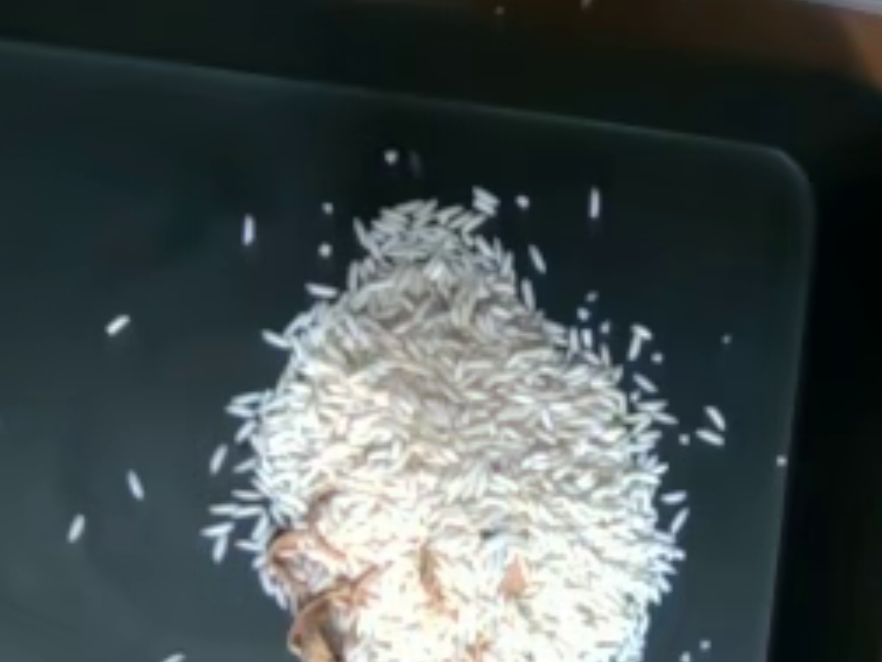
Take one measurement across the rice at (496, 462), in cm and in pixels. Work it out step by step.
Physical span ~ 8.9 cm
Opposite edges: (297, 605), (619, 375)
Apparent span = sqrt((619 - 297)**2 + (605 - 375)**2) = 396 px
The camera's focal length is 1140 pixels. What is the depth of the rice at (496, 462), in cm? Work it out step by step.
Depth = focal length * physical span / apparent span = 1140 * 8.9 / 396 = 25.6 cm
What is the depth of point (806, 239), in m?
0.272
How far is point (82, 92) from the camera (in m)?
0.247
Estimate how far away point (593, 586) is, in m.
0.263
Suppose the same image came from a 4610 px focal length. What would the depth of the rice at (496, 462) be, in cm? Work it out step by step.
Depth = focal length * physical span / apparent span = 4610 * 8.9 / 396 = 103.6 cm
